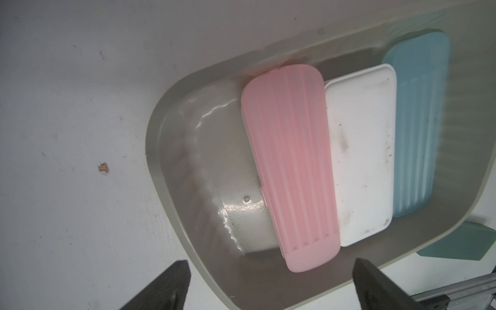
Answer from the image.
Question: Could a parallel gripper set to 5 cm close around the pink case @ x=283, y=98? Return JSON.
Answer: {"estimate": false}

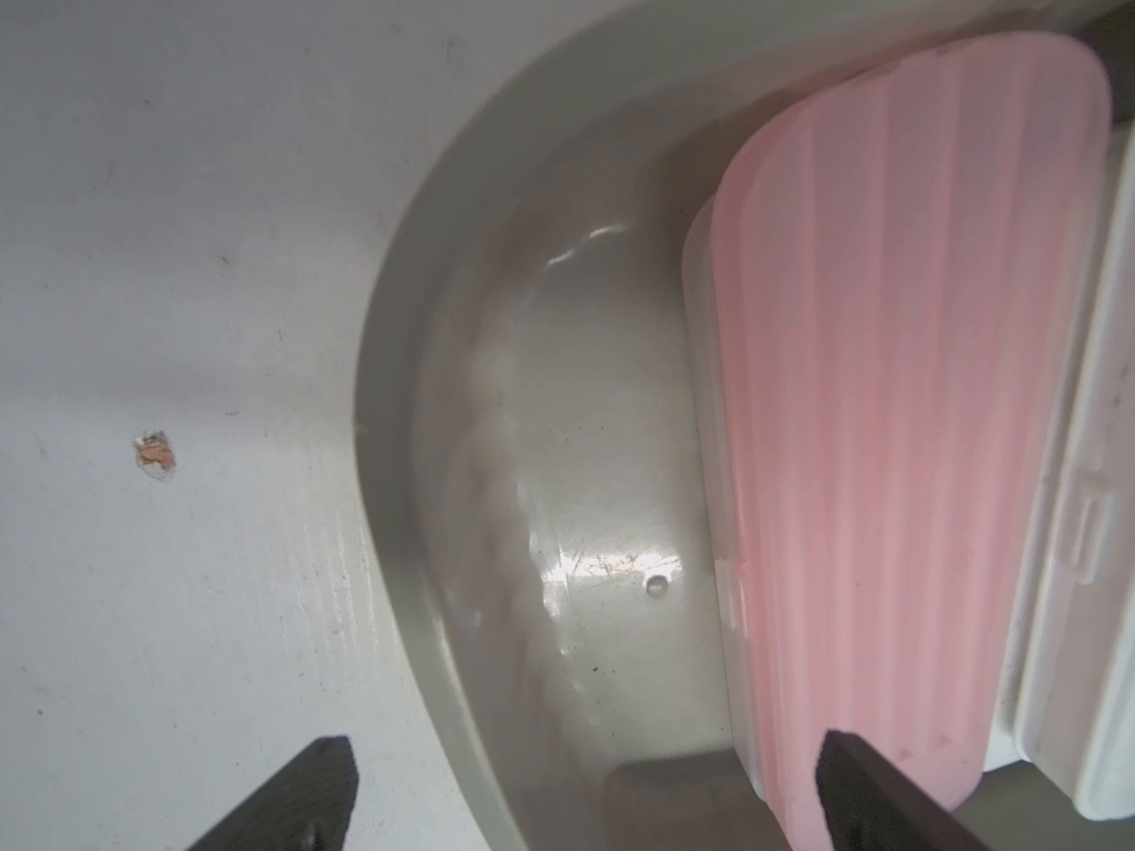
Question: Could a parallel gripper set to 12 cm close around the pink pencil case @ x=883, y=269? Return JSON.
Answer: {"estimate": true}

